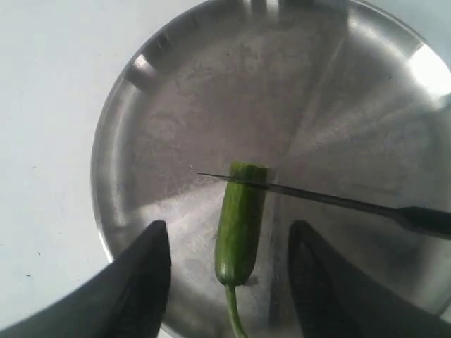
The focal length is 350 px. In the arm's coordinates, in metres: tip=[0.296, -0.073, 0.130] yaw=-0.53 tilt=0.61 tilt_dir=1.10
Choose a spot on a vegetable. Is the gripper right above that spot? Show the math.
Vegetable: at (239, 224)
Where the gripper would land: (233, 245)
Error right in the image ≈ 0.004 m
Error up in the image ≈ 0.011 m
Image right, in the arm's axes = (cos(yaw), sin(yaw)) = (cos(-0.53), sin(-0.53)) = (0.863, -0.506)
Image up, in the arm's axes = (-sin(yaw), cos(yaw)) = (0.506, 0.863)
Move = error right · image right + error up · image up = 0.004 · (0.863, -0.506) + 0.011 · (0.506, 0.863) = (0.009, 0.007) m
Target = tip + move = (0.296, -0.073) + (0.009, 0.007) = (0.305, -0.066) m
Length of the move = √(0.009² + 0.007²) = 0.011 m
Lined up (within 0.02 m)? 0.011 < 0.02, so yes
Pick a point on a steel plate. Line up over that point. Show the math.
Steel plate: at (211, 91)
Where the gripper would land: (233, 245)
Error right in the image ≈ -0.017 m
Error up in the image ≈ 0.112 m
Image right, in the arm's axes = (cos(yaw), sin(yaw)) = (cos(-0.53), sin(-0.53)) = (0.863, -0.506)
Image up, in the arm's axes = (-sin(yaw), cos(yaw)) = (0.506, 0.863)
Move = error right · image right + error up · image up = -0.017 · (0.863, -0.506) + 0.112 · (0.506, 0.863) = (0.042, 0.105) m
Target = tip + move = (0.296, -0.073) + (0.042, 0.105) = (0.338, 0.032) m
Length of the move = √(0.042² + 0.105²) = 0.113 m
Lined up to begin with (within 0.02 m)? 0.113 ≥ 0.02, so no
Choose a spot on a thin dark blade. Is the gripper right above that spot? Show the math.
Thin dark blade: at (317, 197)
Where the gripper would land: (233, 245)
Error right in the image ≈ 0.057 m
Error up in the image ≈ 0.032 m
Image right, in the arm's axes = (cos(yaw), sin(yaw)) = (cos(-0.53), sin(-0.53)) = (0.863, -0.506)
Image up, in the arm's axes = (-sin(yaw), cos(yaw)) = (0.506, 0.863)
Move = error right · image right + error up · image up = 0.057 · (0.863, -0.506) + 0.032 · (0.506, 0.863) = (0.065, -0.001) m
Target = tip + move = (0.296, -0.073) + (0.065, -0.001) = (0.361, -0.074) m
Length of the move = √(0.065² + (-0.001)²) = 0.065 m
Lined up (within 0.02 m)? 0.065 ≥ 0.02, so no
